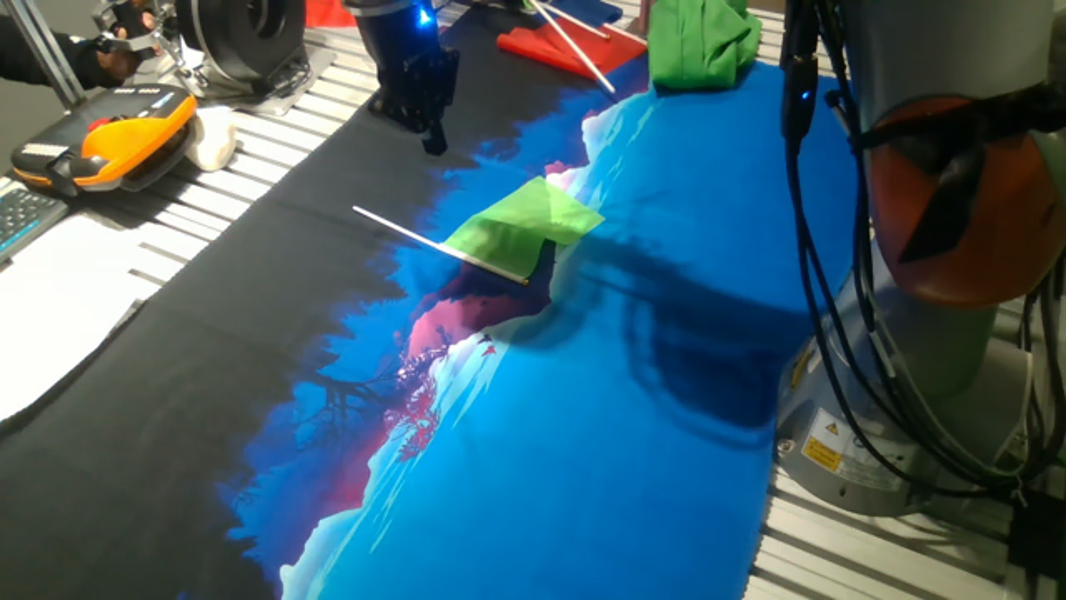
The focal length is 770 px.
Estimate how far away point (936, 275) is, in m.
0.50
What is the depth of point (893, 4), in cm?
45.9
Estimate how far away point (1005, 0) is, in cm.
43.1
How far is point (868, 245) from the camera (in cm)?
54.3
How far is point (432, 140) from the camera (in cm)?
81.2
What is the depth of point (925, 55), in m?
0.46
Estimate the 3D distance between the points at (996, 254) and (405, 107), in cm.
54.8
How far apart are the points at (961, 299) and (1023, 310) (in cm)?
3.7
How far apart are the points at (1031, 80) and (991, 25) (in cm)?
4.0
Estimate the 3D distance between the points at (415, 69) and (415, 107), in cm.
4.2
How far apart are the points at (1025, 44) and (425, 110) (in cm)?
52.6
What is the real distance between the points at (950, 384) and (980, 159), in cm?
25.1
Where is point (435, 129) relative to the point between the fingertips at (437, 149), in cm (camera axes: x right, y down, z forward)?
0.0, -1.9, -1.1
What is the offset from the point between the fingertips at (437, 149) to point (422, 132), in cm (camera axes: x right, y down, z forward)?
-1.1, -1.0, -3.8
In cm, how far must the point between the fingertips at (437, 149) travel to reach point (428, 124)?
4.6
